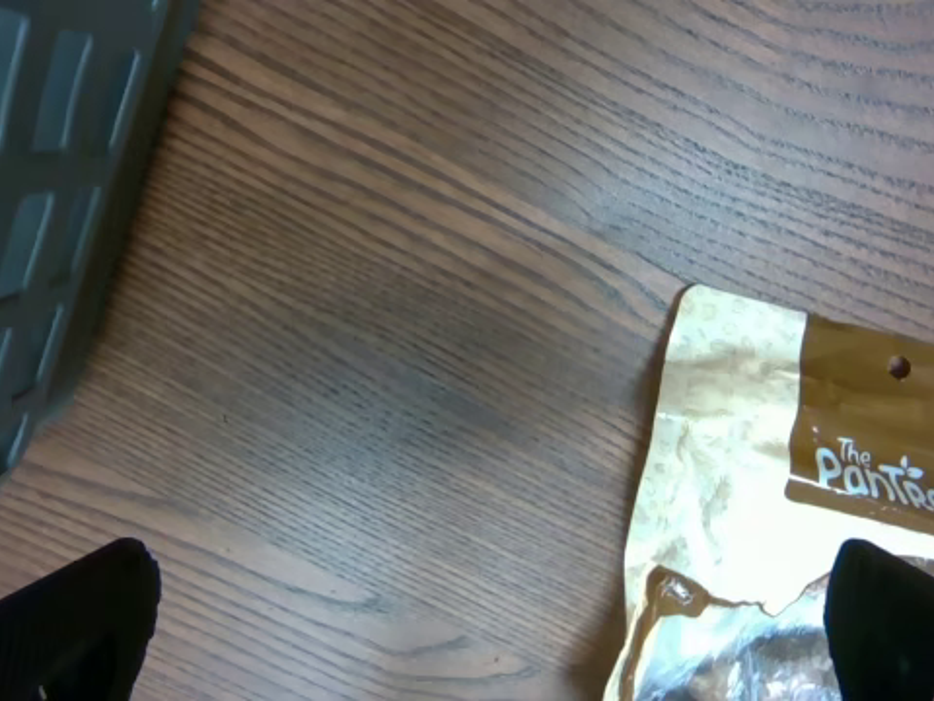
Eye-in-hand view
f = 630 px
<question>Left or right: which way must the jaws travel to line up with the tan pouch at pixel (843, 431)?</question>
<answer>Right.</answer>
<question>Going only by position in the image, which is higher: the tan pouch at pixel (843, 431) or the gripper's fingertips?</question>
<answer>The tan pouch at pixel (843, 431).</answer>
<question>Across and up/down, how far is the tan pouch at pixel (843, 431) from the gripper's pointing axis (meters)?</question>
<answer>Right by 0.119 m; down by 0.041 m.</answer>
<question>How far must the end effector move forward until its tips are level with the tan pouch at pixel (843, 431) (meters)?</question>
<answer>0.103 m.</answer>
